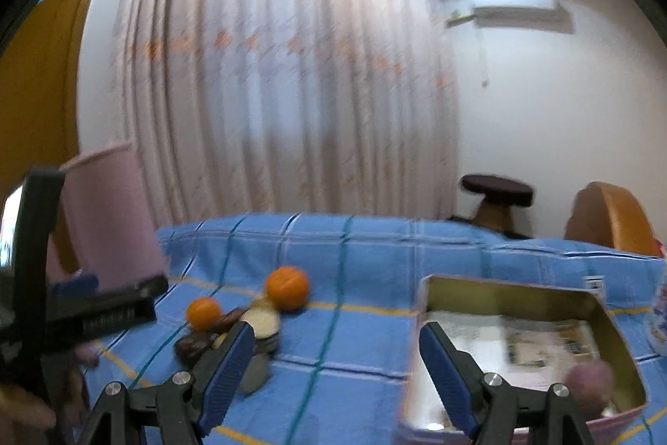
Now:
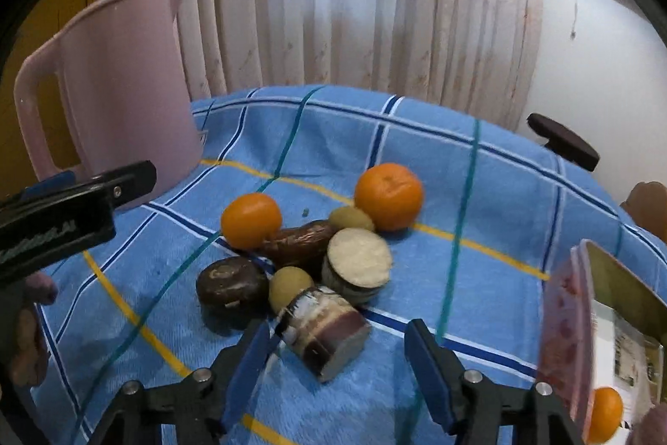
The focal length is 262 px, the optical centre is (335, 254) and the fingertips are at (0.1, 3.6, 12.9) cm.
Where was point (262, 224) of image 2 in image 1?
[208, 314]
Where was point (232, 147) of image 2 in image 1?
[189, 269]
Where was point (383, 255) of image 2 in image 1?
[274, 319]
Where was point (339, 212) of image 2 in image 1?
[253, 302]
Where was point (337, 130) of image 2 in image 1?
[254, 249]
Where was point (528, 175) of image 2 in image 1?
[385, 248]
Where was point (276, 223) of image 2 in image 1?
[216, 313]
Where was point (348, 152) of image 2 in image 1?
[263, 264]
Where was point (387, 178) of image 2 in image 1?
[281, 276]
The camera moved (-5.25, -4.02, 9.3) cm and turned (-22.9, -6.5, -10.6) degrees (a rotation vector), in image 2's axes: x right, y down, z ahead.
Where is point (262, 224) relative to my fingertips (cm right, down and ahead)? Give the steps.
In image 1: (208, 314)
Lens distortion: too large to triangulate
Depth ≈ 15.0 cm
Right of the camera = (x - centre x) * depth / focal length = (262 - 335) * 15.0 / 262 = -4.2 cm
Down from the camera = (y - centre y) * depth / focal length = (224 - 254) * 15.0 / 262 = -1.7 cm
Offset = (right, down, depth) - fingertips = (-4.2, -1.7, 15.0) - (0.1, 3.6, 12.9) = (-4.3, -5.3, 2.1) cm
Would the fingertips close on that exact spot? no
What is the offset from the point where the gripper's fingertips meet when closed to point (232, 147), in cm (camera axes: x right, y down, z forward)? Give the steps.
In image 1: (189, 269)
Lens distortion: too large to triangulate
Depth ≈ 24.1 cm
Right of the camera ≈ -10.7 cm
Down from the camera ≈ -11.1 cm
Offset = (right, down, depth) - fingertips = (-10.7, -11.1, 24.1) - (0.1, 3.6, 12.9) = (-10.8, -14.7, 11.2) cm
Would the fingertips close on that exact spot? no
